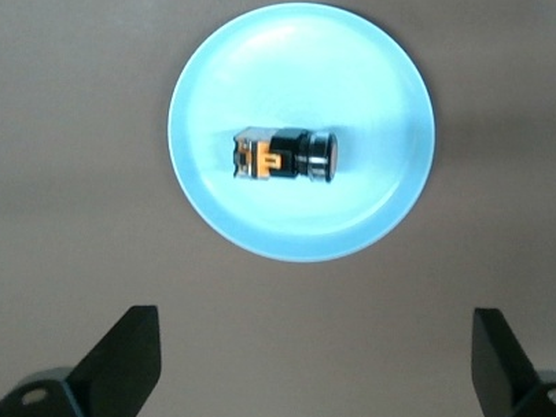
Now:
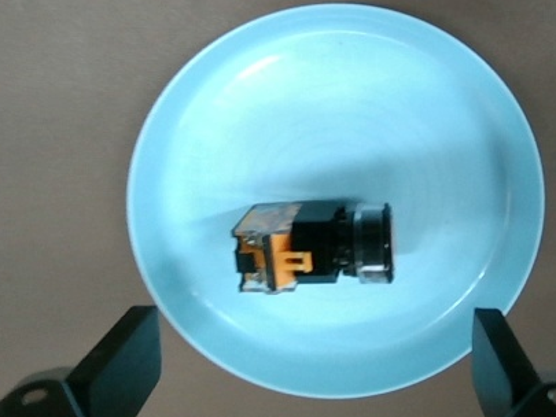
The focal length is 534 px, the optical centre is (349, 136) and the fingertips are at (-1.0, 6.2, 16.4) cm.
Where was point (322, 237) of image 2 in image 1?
[289, 147]
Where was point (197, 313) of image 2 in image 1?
[204, 192]
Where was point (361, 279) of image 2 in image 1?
[311, 178]
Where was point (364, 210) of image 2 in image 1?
[317, 135]
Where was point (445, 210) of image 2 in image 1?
[372, 148]
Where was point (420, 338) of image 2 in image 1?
[346, 229]
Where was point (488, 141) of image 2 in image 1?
[404, 108]
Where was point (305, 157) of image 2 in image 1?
[286, 99]
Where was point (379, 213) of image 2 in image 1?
[326, 138]
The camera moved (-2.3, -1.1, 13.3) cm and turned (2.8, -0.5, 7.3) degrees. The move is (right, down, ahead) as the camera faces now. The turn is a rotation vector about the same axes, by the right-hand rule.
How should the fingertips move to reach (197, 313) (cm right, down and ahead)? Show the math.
In image 1: (204, 192)
Lens distortion: small
Corrected for the turn = (204, 192) rotated by (-2.8, 0.5, -7.3) degrees = (218, 236)
Disparity in y = 236 - 313 = -77 px
Pixels from centre = 236 - 136 = 100 px
Depth = (focal length * move down - pixels from centre * move ahead) / disparity = (534 * (-1.1) - 100 * 13.3) / (-77) = (-587.4 - 1330) / (-77) = -1917.4 / (-77) = 24.9 cm
Right of the camera = (x - centre x) * depth / focal length = (197 - 349) * 24.9 / 534 = -7.1 cm
Down from the camera = (y - centre y) * depth / focal length = (313 - 136) * 24.9 / 534 = 8.3 cm
Offset = (right, down, depth) - fingertips = (-7.1, 8.3, 24.9) - (-1.0, 6.2, 16.4) = (-6.1, 2.1, 8.5) cm
Between the fingers? no
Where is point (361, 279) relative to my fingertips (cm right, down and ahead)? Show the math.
In image 1: (311, 178)
Lens distortion: small
Corrected for the turn = (311, 178) rotated by (-2.8, 0.5, -7.3) degrees = (323, 209)
Disparity in y = 209 - 279 = -70 px
Pixels from centre = 209 - 136 = 73 px
Depth = (focal length * move down - pixels from centre * move ahead) / disparity = (534 * (-1.1) - 73 * 13.3) / (-70) = (-587.4 - 970.9) / (-70) = -1558.3 / (-70) = 22.3 cm
Right of the camera = (x - centre x) * depth / focal length = (361 - 349) * 22.3 / 534 = 0.5 cm
Down from the camera = (y - centre y) * depth / focal length = (279 - 136) * 22.3 / 534 = 6.0 cm
Offset = (right, down, depth) - fingertips = (0.5, 6.0, 22.3) - (-1.0, 6.2, 16.4) = (1.5, -0.2, 5.9) cm
Between the fingers? no
